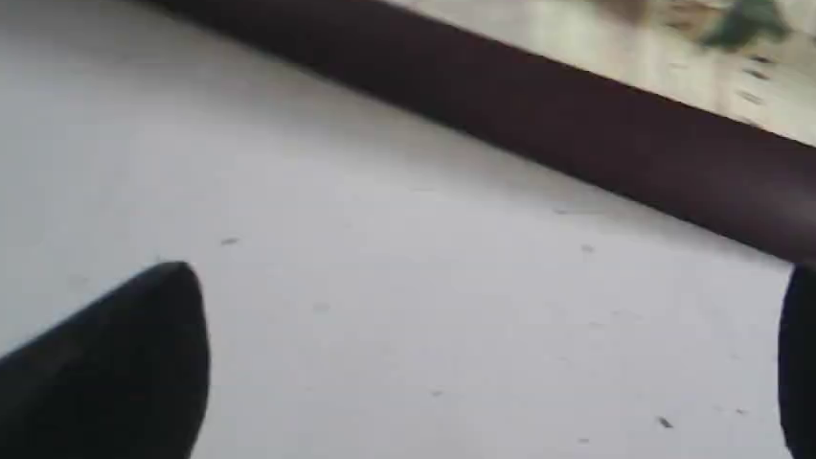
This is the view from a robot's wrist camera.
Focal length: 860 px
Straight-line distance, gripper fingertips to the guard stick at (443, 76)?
Roughly 69 mm.
